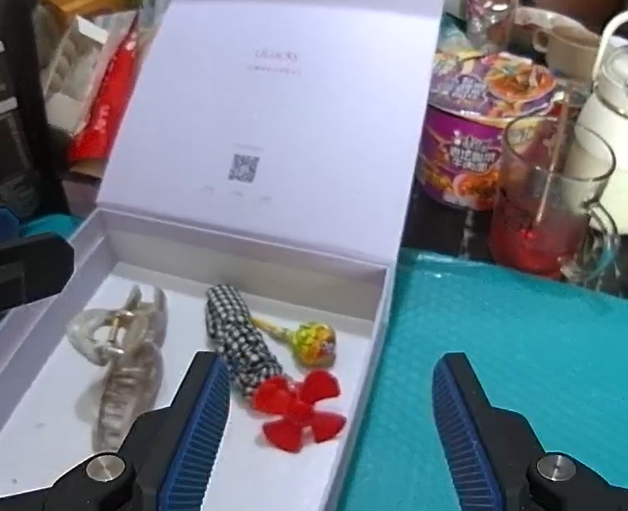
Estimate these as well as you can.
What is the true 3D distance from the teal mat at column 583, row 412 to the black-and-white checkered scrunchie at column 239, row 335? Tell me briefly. Looks like 22.1 cm.
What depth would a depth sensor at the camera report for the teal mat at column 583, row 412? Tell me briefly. 29.3 cm, roughly.
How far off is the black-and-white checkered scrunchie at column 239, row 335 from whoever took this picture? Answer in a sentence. The black-and-white checkered scrunchie at column 239, row 335 sits about 31.4 cm away.
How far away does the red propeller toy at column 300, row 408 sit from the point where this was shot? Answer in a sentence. It's roughly 28.5 cm from the lens.
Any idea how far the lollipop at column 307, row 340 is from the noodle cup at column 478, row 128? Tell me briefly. Somewhere around 21.5 cm.
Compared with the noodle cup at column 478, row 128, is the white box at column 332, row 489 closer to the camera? yes
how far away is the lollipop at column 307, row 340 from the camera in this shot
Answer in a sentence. It's 32.2 cm away.
